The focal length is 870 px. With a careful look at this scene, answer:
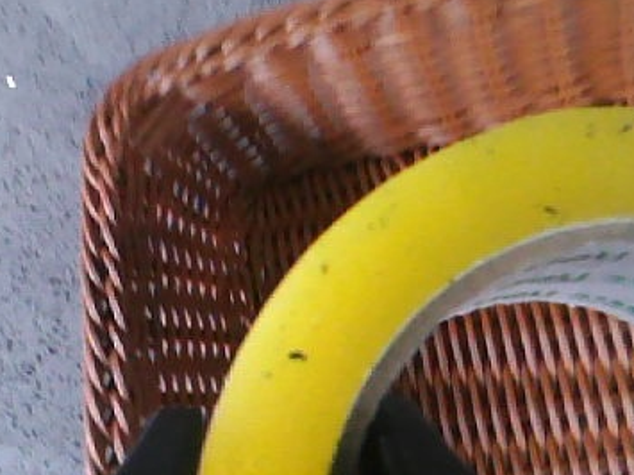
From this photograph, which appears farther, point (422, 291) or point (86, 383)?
point (86, 383)

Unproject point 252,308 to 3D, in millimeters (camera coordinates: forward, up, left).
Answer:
(314, -25, 23)

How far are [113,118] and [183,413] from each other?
0.204 m

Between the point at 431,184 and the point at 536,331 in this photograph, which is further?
the point at 536,331

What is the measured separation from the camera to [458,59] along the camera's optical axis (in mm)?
292

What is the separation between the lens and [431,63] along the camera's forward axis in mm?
293

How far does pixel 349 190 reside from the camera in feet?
1.050

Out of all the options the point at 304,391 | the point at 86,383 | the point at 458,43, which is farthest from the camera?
the point at 458,43

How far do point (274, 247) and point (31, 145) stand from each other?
13.4 centimetres

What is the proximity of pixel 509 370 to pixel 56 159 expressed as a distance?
0.213m

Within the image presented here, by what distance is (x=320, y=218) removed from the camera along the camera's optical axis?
0.318 m

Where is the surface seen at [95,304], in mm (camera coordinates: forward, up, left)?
(267, -20, 68)

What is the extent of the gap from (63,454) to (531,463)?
0.562 ft

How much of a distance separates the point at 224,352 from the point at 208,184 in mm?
63

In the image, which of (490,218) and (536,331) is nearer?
(490,218)

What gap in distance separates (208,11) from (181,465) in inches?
12.21

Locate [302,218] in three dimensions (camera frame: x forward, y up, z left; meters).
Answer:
(0.320, 0.007, 0.005)

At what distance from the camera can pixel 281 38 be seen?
11.22 inches

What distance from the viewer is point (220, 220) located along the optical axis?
320 millimetres

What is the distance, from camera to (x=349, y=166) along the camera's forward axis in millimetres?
325

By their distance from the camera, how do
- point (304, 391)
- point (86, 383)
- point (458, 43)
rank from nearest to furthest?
1. point (304, 391)
2. point (86, 383)
3. point (458, 43)

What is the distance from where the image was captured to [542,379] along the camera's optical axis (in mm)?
275

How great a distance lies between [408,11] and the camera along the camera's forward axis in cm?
27.7
